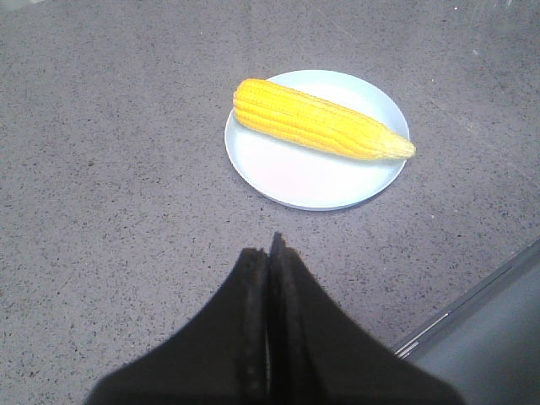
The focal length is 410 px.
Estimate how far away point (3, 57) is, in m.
0.529
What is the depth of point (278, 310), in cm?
9.7
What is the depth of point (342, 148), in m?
0.385
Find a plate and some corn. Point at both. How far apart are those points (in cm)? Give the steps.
Plate: pixel (297, 176), depth ≈ 40.0 cm
Corn: pixel (280, 111), depth ≈ 39.3 cm
Gap in the image plane ≈ 6.4 cm
Depth gap = 40.0 − 39.3 = 0.7 cm
Distance = √(gap in the image plane² + depth gap²) = √(6.4² + 0.7²) = 6.4 cm
